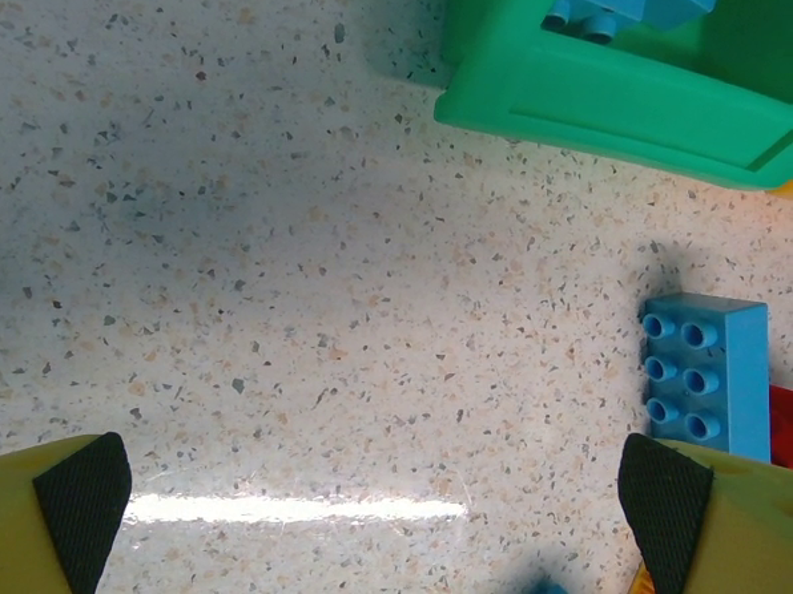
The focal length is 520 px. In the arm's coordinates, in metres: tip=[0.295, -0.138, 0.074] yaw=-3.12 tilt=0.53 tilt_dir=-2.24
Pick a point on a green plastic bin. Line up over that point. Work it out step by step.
Green plastic bin: pixel (691, 101)
Spot straight below the gripper: (299, 376)
Gap right in the picture ≈ 0.098 m
Gap up in the picture ≈ 0.077 m
Picture right, in the arm's axes = (cos(yaw), sin(yaw)) = (cos(-3.12), sin(-3.12)) = (-1.000, -0.022)
Picture up, in the arm's axes = (-sin(yaw), cos(yaw)) = (0.022, -1.000)
Move = gap right · picture right + gap up · picture up = 0.098 · (-1.000, -0.022) + 0.077 · (0.022, -1.000) = (-0.096, -0.079) m
Target = tip + move = (0.295, -0.138) + (-0.096, -0.079) = (0.199, -0.217) m
Distance to move = √((-0.096)² + (-0.079)²) = 0.124 m
Lined up to begin with (within 0.02 m)? 0.124 ≥ 0.02, so no
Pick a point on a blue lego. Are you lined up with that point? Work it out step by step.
Blue lego: pixel (708, 342)
Spot straight below the gripper: (299, 376)
Gap right in the picture ≈ 0.127 m
Gap up in the picture ≈ 0.007 m
Picture right, in the arm's axes = (cos(yaw), sin(yaw)) = (cos(-3.12), sin(-3.12)) = (-1.000, -0.022)
Picture up, in the arm's axes = (-sin(yaw), cos(yaw)) = (0.022, -1.000)
Move = gap right · picture right + gap up · picture up = 0.127 · (-1.000, -0.022) + 0.007 · (0.022, -1.000) = (-0.127, -0.010) m
Target = tip + move = (0.295, -0.138) + (-0.127, -0.010) = (0.168, -0.148) m
Distance to move = √((-0.127)² + (-0.010)²) = 0.127 m
Lined up (within 0.02 m)? 0.127 ≥ 0.02, so no
